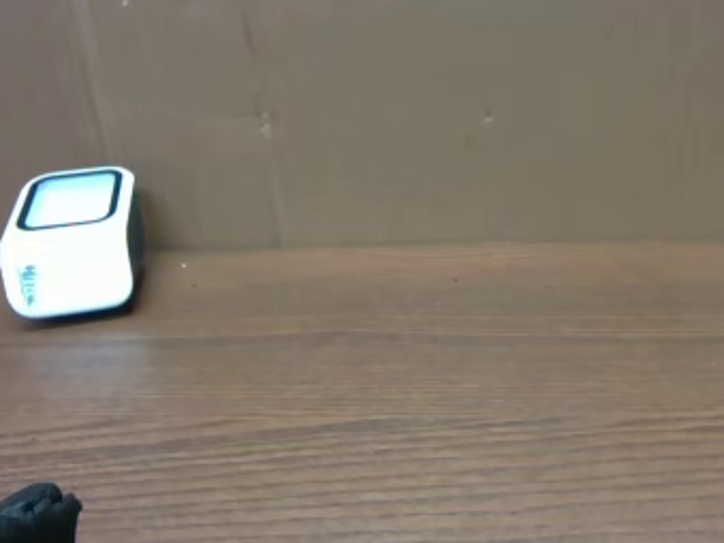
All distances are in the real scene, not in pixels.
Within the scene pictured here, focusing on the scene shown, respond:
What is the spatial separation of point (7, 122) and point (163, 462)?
15.92 inches

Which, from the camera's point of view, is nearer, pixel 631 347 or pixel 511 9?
pixel 631 347

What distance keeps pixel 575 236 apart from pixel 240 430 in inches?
14.13

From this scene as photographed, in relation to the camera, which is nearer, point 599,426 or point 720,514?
point 720,514

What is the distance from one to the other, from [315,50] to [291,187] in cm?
12.4

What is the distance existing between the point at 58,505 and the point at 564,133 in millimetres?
554

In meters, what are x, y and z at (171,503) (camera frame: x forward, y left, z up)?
(0.368, 0.096, -0.119)

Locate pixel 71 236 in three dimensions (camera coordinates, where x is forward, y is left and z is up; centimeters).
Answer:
(53.9, 21.3, 2.6)

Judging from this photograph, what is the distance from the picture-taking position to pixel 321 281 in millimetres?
592

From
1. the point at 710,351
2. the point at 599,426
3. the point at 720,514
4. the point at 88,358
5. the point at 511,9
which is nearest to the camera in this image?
the point at 720,514

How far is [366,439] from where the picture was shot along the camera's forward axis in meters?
0.40

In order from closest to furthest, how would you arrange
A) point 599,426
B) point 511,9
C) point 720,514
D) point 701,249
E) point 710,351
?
point 720,514 → point 599,426 → point 710,351 → point 511,9 → point 701,249

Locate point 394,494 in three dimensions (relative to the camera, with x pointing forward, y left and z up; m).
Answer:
(0.354, -0.017, -0.114)

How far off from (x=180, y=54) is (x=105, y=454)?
34.4 centimetres

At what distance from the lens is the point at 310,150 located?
2.037ft

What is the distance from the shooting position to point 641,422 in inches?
15.13

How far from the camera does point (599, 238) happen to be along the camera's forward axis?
619mm

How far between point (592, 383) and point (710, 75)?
29.8 cm

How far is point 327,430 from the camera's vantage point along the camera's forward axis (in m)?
0.41

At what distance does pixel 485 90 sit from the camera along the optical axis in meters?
0.58

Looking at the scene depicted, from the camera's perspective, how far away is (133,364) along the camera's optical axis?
49.6 centimetres

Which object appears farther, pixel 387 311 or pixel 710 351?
pixel 387 311

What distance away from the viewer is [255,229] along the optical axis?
66.3 centimetres
